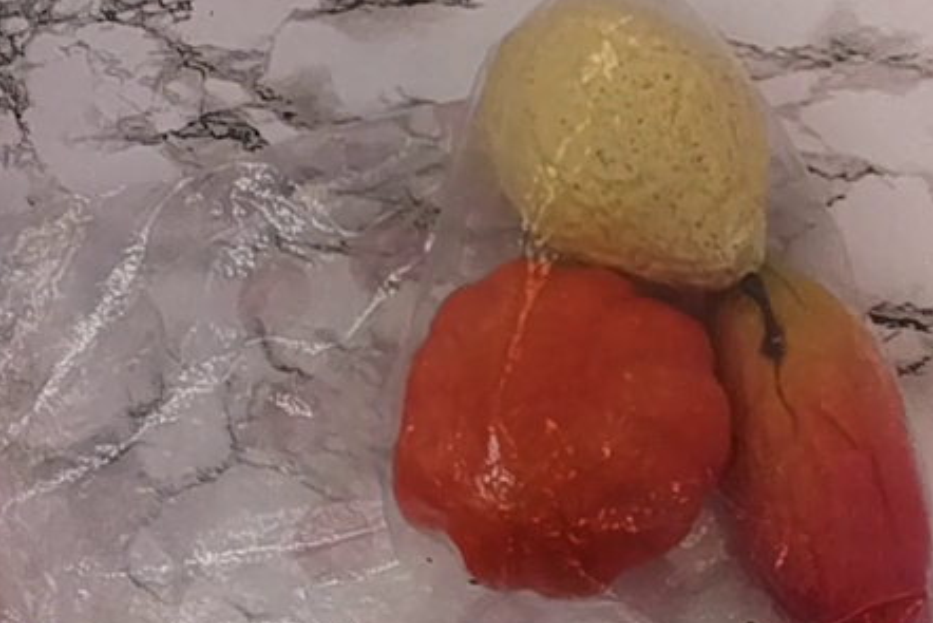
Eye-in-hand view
width of the cream-yellow fruit in scene: 0.07 m.
